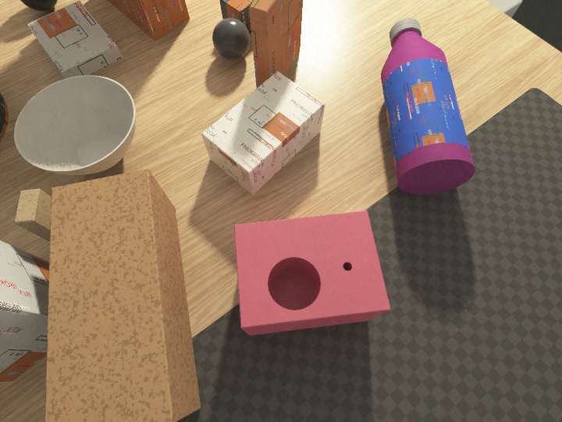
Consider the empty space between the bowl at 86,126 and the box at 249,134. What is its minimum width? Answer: 0.055 m.
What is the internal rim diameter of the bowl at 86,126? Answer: 0.096 m.
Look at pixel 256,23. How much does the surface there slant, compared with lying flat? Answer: 90 degrees.
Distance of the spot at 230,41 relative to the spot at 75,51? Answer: 0.165 m.
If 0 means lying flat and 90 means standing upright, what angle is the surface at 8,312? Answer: 90 degrees.
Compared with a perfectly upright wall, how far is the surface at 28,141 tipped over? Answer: 23 degrees.
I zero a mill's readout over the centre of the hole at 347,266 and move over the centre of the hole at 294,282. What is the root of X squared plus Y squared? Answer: 0.036 m.
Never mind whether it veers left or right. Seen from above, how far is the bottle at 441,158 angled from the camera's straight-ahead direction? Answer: 0 degrees.
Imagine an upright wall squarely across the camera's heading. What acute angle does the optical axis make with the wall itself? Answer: 24 degrees.
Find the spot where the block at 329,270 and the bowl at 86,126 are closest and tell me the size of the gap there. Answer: 0.122 m.
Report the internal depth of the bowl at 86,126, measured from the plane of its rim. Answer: 0.044 m.
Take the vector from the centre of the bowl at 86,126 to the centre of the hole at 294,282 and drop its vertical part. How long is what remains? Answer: 0.227 m.
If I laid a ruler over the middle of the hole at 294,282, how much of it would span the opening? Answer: 0.034 m.
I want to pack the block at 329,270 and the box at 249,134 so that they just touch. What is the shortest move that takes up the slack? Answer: 0.052 m.
